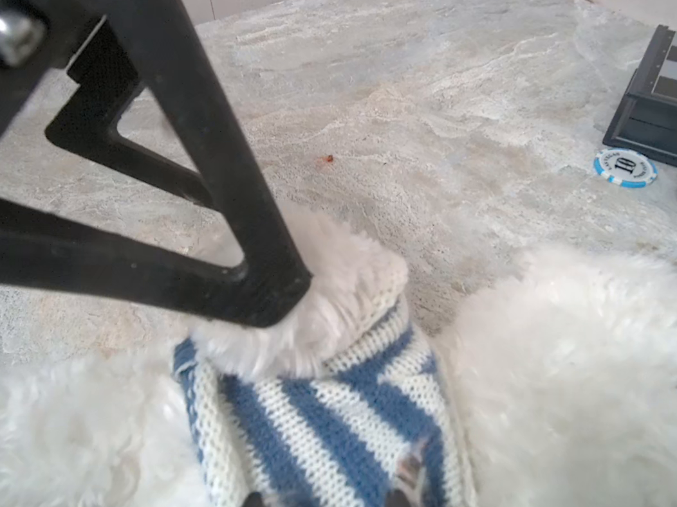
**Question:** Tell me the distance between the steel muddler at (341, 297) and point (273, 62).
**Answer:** I can't tell, because I don't see any steel muddler.

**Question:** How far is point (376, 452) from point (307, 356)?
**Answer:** 28 mm

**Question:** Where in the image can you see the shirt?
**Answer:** (323, 428)

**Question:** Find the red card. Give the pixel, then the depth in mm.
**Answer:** I don't see any red card in this image.

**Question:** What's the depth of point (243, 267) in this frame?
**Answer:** 91 mm

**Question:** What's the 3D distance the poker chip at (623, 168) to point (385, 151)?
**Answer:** 174 mm

